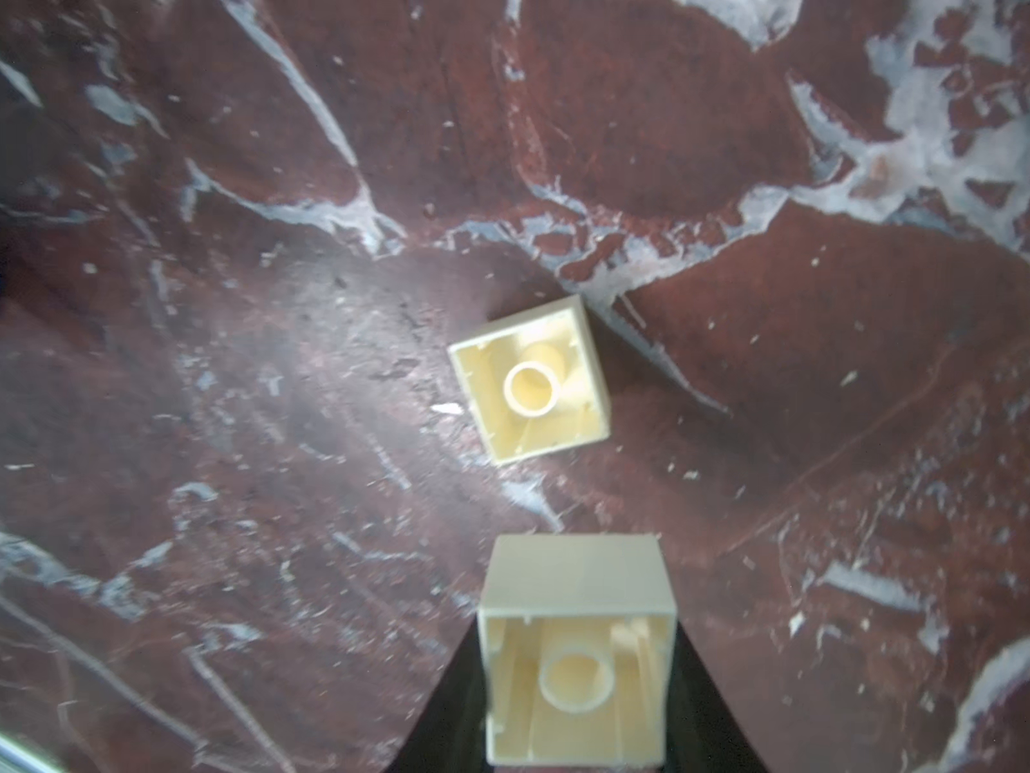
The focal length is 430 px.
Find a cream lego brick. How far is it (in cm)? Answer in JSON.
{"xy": [577, 616], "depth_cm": 7.0}
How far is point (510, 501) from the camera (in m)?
0.145
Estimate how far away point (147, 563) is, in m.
0.174
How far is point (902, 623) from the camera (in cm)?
14.4
